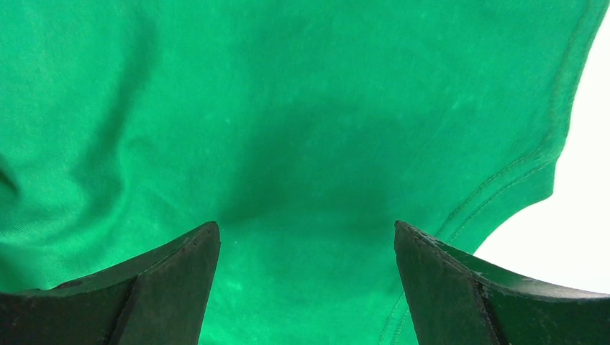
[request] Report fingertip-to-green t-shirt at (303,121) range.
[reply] 51 mm.
